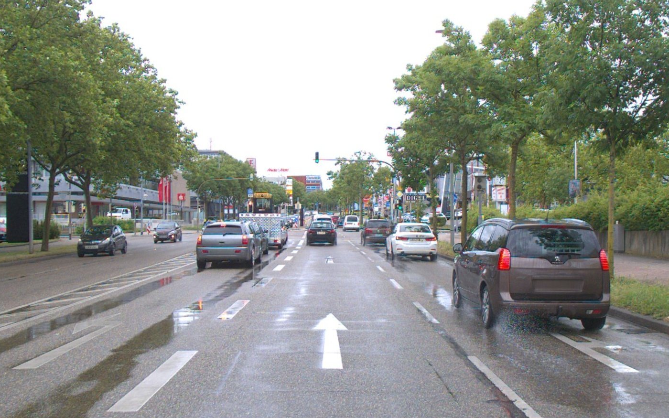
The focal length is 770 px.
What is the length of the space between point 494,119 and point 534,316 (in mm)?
13656

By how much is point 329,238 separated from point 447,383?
3883 centimetres

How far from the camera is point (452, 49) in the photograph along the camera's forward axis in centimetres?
2493

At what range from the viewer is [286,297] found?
1569 centimetres

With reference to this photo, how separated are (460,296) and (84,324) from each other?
6587 mm

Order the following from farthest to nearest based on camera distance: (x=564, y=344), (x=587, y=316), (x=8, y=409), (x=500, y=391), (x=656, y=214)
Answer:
1. (x=656, y=214)
2. (x=587, y=316)
3. (x=564, y=344)
4. (x=500, y=391)
5. (x=8, y=409)

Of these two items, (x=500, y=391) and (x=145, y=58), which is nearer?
(x=500, y=391)

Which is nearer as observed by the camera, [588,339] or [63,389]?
[63,389]

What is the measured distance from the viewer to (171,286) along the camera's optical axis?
1823 centimetres

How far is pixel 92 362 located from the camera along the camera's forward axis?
8537 mm

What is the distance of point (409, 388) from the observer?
7278 millimetres

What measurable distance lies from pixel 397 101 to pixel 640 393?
2563 cm

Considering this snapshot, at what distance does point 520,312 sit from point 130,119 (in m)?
33.6

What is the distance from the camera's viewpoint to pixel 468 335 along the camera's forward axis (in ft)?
35.4

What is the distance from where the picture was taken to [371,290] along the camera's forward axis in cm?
1728

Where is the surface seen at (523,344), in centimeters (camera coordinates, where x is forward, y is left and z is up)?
(982, -243, -165)

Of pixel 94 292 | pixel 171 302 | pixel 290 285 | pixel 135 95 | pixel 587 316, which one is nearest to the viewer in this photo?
pixel 587 316

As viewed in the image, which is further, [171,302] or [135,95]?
[135,95]

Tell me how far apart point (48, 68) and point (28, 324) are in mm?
20030

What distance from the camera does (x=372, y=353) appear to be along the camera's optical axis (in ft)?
29.7

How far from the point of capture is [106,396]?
680cm

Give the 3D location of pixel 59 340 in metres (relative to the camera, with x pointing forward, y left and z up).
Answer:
(10.09, 3.58, -1.63)

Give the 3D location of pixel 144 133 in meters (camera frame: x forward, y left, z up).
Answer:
(41.06, 10.06, 3.83)
